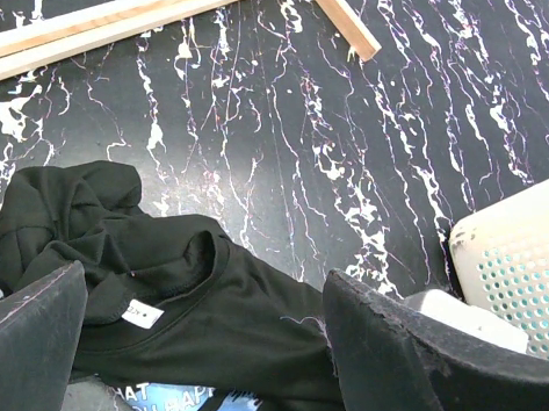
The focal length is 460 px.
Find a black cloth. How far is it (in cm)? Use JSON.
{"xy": [237, 330], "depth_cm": 32.5}
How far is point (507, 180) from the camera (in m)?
0.568
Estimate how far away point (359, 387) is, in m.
0.111
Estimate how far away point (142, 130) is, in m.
0.419
